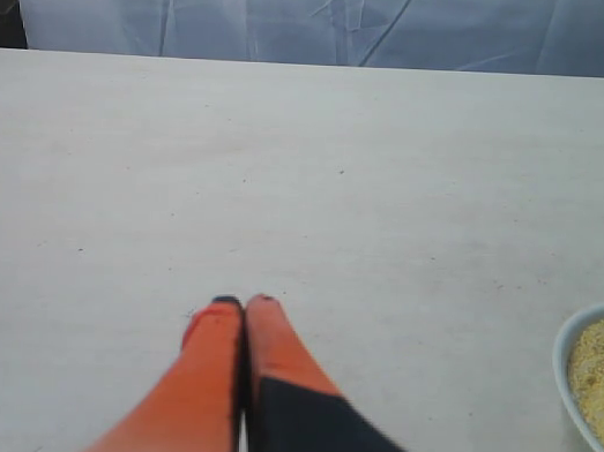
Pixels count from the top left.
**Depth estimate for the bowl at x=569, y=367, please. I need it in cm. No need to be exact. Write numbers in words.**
twenty-nine centimetres

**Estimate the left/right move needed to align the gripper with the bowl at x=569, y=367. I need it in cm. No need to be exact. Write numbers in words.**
seventeen centimetres to the right

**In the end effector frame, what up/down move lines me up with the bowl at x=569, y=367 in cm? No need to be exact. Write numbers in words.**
twelve centimetres down

